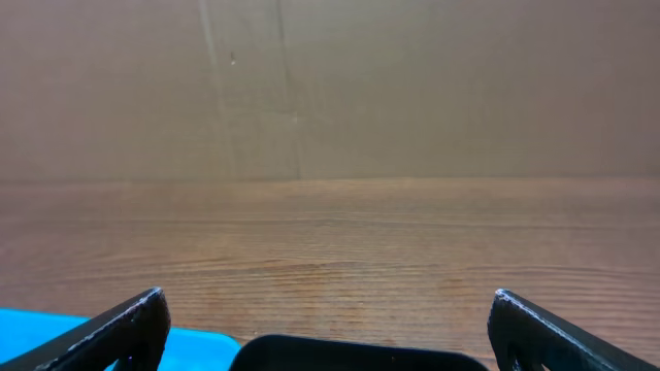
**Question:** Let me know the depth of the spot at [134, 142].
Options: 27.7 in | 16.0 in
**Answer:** 27.7 in

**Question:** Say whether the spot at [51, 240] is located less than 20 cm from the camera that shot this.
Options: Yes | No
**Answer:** No

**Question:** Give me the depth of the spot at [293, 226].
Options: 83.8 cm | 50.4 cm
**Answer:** 50.4 cm

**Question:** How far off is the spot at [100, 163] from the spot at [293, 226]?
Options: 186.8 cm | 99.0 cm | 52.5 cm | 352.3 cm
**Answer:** 52.5 cm

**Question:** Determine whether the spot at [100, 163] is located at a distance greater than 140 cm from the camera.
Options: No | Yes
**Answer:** No

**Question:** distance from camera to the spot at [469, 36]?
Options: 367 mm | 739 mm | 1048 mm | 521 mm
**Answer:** 521 mm

